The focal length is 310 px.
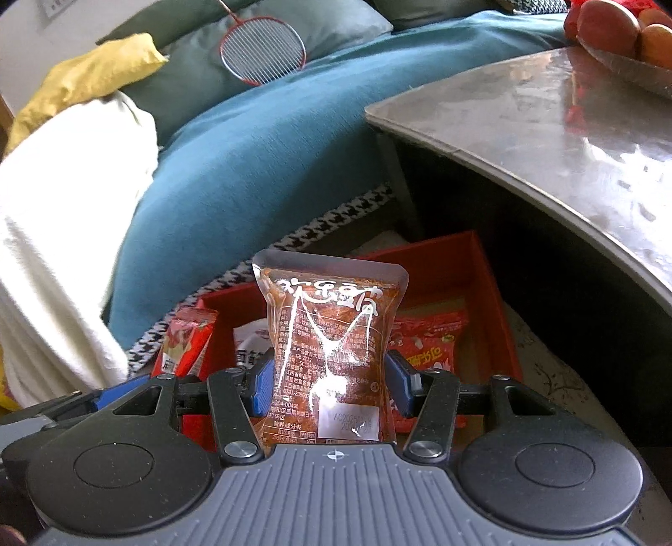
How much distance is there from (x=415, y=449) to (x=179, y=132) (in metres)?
0.76

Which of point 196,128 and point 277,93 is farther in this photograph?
point 196,128

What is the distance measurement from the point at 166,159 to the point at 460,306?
57.7 centimetres

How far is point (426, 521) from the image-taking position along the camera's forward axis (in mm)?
38

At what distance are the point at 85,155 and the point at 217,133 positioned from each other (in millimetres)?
226

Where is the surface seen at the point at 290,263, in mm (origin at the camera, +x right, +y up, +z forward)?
(-23, 11, 160)

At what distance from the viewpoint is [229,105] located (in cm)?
57.8

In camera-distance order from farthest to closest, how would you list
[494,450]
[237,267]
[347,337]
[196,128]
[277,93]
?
[196,128]
[277,93]
[237,267]
[347,337]
[494,450]

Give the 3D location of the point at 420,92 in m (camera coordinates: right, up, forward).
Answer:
(0.087, 0.196, 0.269)

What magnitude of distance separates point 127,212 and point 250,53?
533 mm

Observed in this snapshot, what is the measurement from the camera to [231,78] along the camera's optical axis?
2.012 ft

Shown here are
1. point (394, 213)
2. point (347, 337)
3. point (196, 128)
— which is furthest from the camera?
point (196, 128)

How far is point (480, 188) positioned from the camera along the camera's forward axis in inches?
7.87

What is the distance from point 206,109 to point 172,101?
0.314ft

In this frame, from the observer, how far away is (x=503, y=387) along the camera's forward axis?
80 millimetres

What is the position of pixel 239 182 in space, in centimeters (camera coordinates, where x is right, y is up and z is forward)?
(-9.6, 10.2, 29.1)

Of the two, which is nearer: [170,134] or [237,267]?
[237,267]

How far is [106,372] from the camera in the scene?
0.908 feet

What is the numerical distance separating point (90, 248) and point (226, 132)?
10.52 inches

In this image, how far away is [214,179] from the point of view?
0.30 meters

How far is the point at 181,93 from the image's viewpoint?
60.0 cm

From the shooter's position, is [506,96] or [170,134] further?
[170,134]

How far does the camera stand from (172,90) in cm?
59.3
